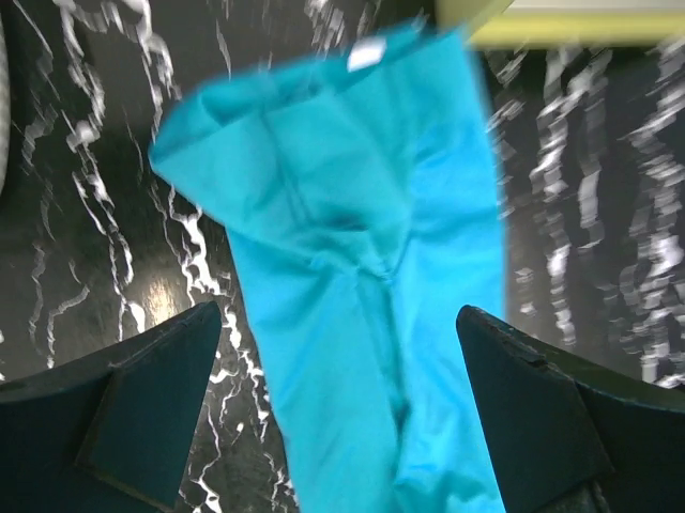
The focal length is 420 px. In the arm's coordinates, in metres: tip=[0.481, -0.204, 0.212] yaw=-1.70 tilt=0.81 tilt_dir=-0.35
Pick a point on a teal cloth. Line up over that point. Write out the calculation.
Teal cloth: at (348, 182)
Spot straight below the gripper: (286, 265)
Gap right in the picture ~ 0.047 m
Gap up in the picture ~ 0.067 m
Picture right, in the arm's axes = (cos(yaw), sin(yaw)) = (cos(-1.70), sin(-1.70)) = (-0.129, -0.992)
Picture up, in the arm's axes = (-sin(yaw), cos(yaw)) = (0.992, -0.129)
Move = gap right * picture right + gap up * picture up = 0.047 * (-0.129, -0.992) + 0.067 * (0.992, -0.129) = (0.060, -0.055) m
New position = tip + move = (0.481, -0.204) + (0.060, -0.055) = (0.541, -0.259) m
Length of the move = sqrt(0.060**2 + (-0.055)**2) = 0.081 m
Lined up already (within 0.02 m)? 0.081 >= 0.02, so no
